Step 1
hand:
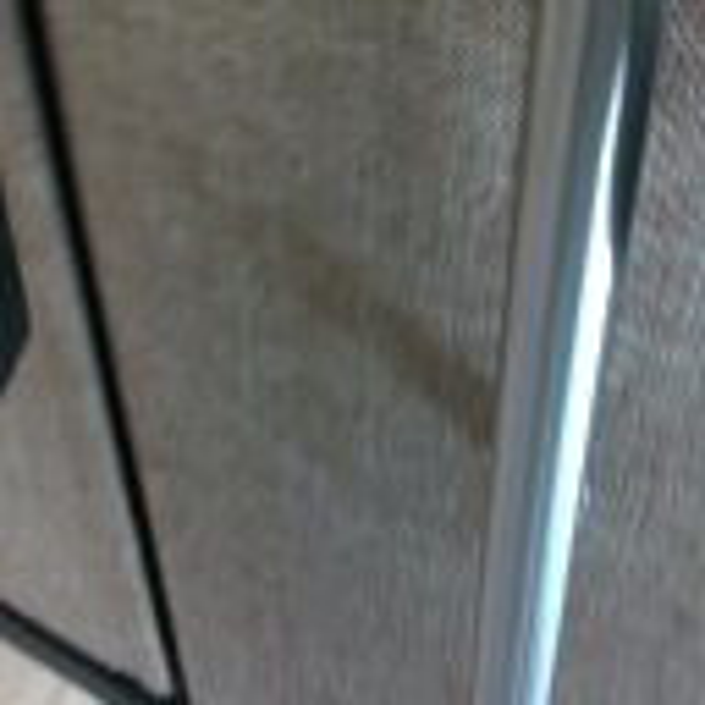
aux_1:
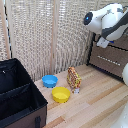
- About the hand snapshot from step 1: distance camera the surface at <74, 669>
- 239 millimeters
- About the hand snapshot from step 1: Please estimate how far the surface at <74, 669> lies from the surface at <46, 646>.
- 12 millimeters
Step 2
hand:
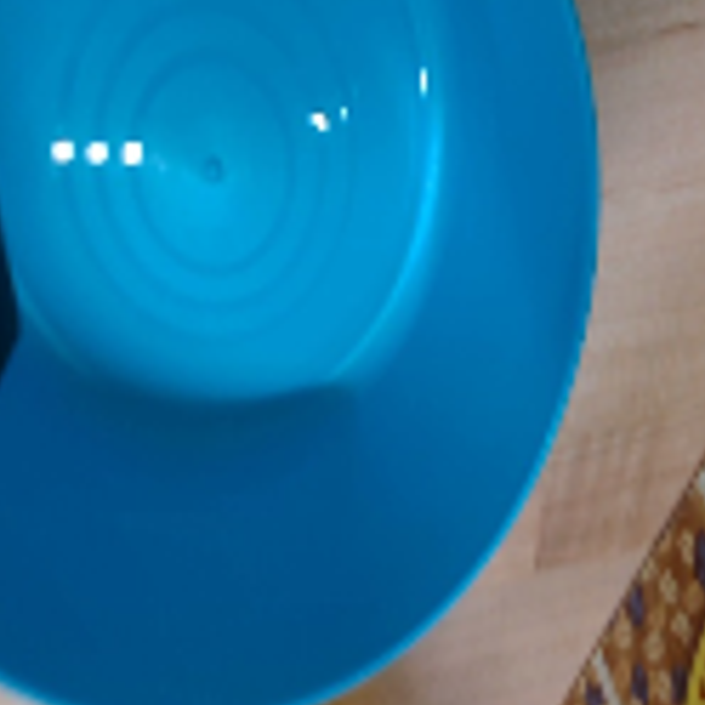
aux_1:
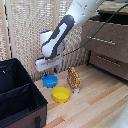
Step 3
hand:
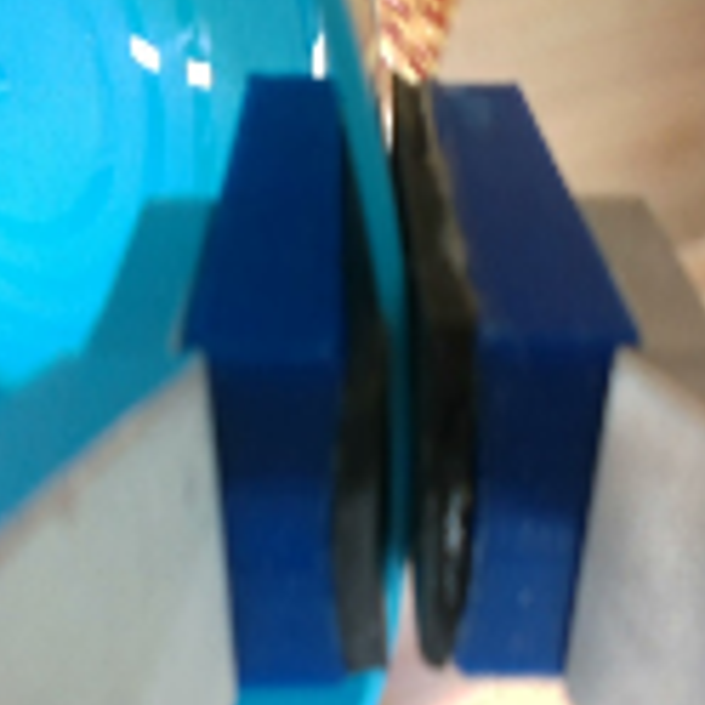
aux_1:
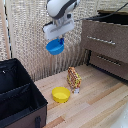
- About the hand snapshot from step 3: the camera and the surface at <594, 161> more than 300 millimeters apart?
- Yep
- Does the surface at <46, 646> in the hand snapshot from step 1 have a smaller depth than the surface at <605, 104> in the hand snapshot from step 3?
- Yep
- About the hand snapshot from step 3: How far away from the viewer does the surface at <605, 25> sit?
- 425 millimeters
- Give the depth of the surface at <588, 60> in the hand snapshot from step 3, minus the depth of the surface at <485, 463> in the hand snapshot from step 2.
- 300 millimeters
